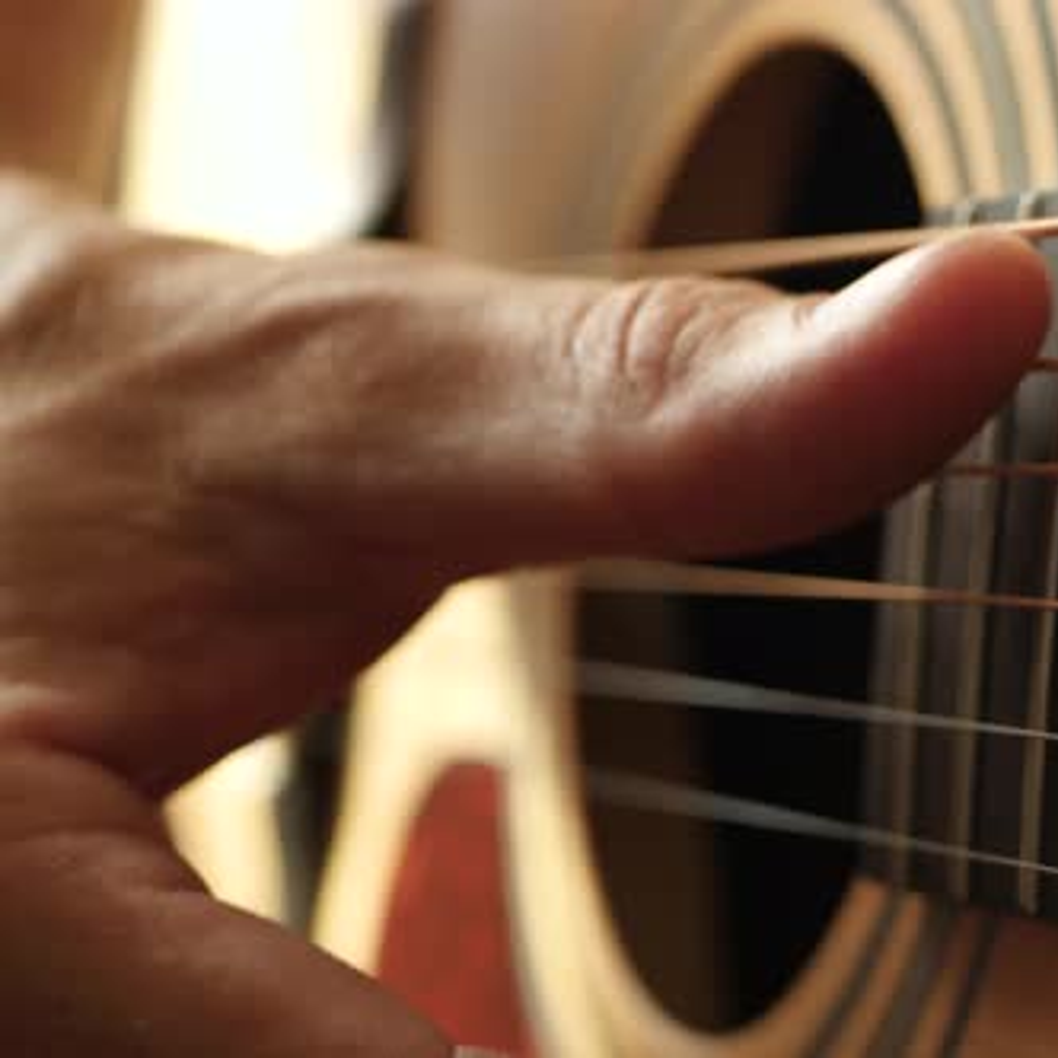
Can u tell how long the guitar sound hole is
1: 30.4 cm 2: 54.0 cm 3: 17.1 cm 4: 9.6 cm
4: 9.6 cm
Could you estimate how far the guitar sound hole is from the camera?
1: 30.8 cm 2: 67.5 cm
1: 30.8 cm
